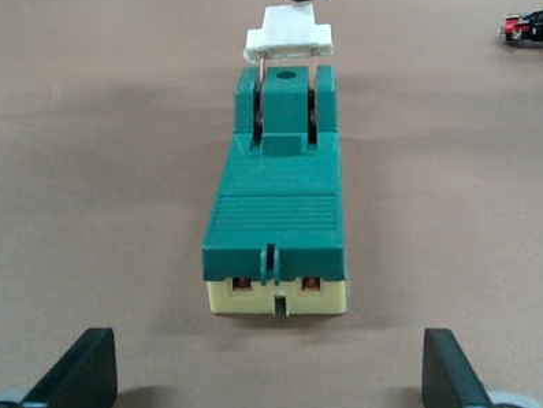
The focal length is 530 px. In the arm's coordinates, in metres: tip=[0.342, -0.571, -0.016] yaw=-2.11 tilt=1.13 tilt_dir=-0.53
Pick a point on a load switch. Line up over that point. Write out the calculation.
Load switch: pixel (274, 200)
Spot straight below the gripper: (269, 361)
Offset right in the image ≈ 0.003 m
Offset up in the image ≈ 0.036 m
Image right, in the arm's axes = (cos(yaw), sin(yaw)) = (cos(-2.11), sin(-2.11)) = (-0.513, -0.858)
Image up, in the arm's axes = (-sin(yaw), cos(yaw)) = (0.858, -0.513)
Move = offset right × image right + offset up × image up = 0.003 × (-0.513, -0.858) + 0.036 × (0.858, -0.513) = (0.029, -0.021) m
Target = tip + move = (0.342, -0.571) + (0.029, -0.021) = (0.371, -0.592) m
Length of the move = √(0.029² + (-0.021)²) = 0.036 m
Lined up before the move (within 0.02 m)? 0.036 ≥ 0.02, so no
